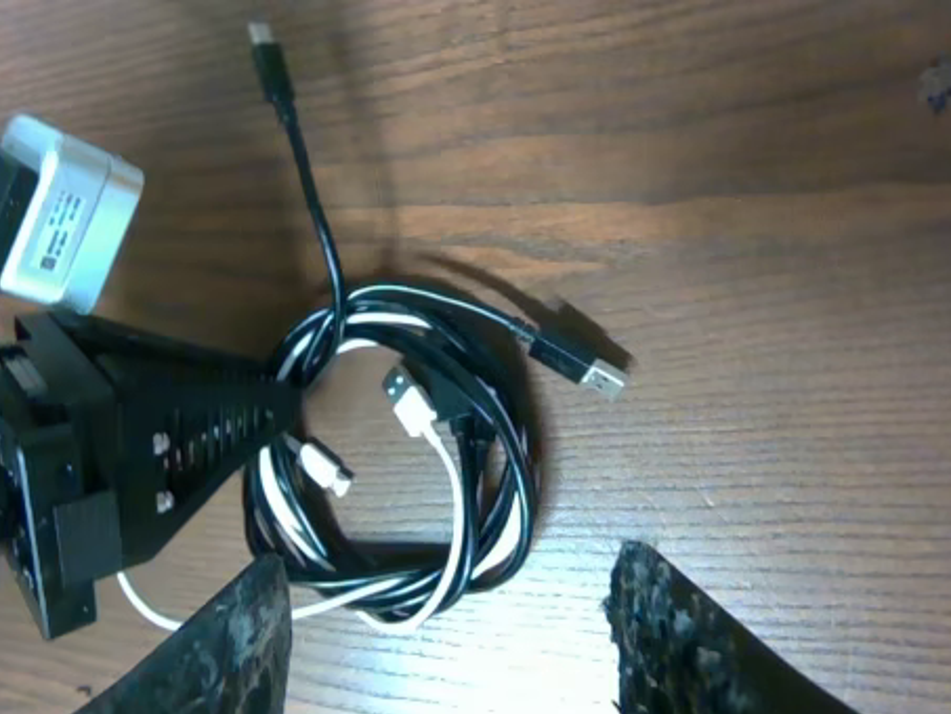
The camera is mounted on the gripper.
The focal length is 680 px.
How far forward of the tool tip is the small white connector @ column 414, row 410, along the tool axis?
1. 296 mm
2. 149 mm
2. 149 mm
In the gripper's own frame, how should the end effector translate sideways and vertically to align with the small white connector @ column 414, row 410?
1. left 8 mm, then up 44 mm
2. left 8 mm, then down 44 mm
2. left 8 mm, then down 44 mm
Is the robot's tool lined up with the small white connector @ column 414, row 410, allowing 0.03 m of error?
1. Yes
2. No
2. No
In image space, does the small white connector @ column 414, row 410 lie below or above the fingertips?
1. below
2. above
2. above
